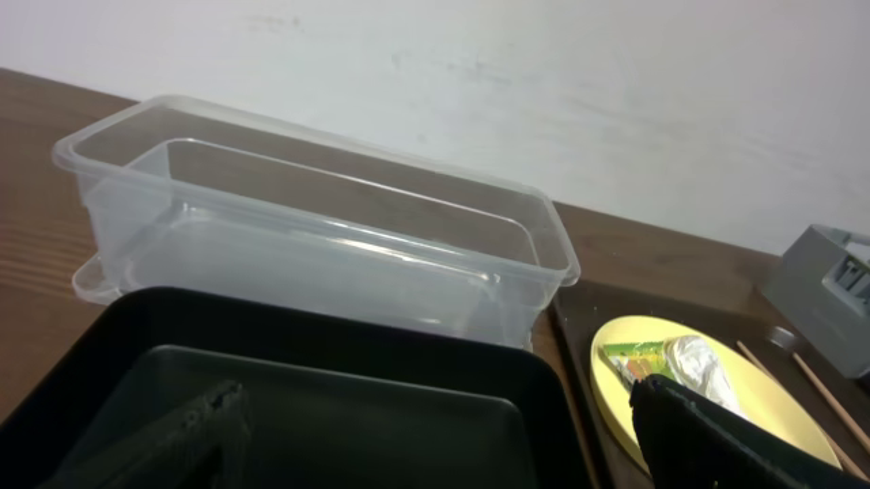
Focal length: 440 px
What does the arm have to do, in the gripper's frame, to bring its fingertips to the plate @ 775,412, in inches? right by 10.8 in, then down by 8.1 in, then forward by 7.5 in
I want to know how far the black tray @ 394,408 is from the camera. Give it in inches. about 10.9 in
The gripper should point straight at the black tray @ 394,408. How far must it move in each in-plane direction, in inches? left by 1.1 in, then down by 5.6 in
